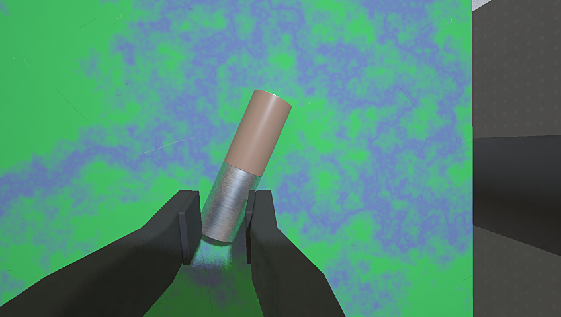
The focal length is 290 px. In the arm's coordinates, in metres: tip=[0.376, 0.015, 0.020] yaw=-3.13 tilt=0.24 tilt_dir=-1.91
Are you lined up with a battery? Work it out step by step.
Battery: at (243, 165)
Going straight down, the gripper lands at: (227, 208)
Offset right in the image ≈ 0.007 m
Offset up in the image ≈ 0.018 m
Image right, in the arm's axes = (cos(yaw), sin(yaw)) = (cos(-3.13), sin(-3.13)) = (-1.000, -0.012)
Image up, in the arm's axes = (-sin(yaw), cos(yaw)) = (0.012, -1.000)
Move = offset right × image right + offset up × image up = 0.007 × (-1.000, -0.012) + 0.018 × (0.012, -1.000) = (-0.007, -0.018) m
Target = tip + move = (0.376, 0.015) + (-0.007, -0.018) = (0.369, -0.003) m
Length of the move = √((-0.007)² + (-0.018)²) = 0.019 m
Lined up (within 0.02 m)? 0.019 < 0.02, so yes
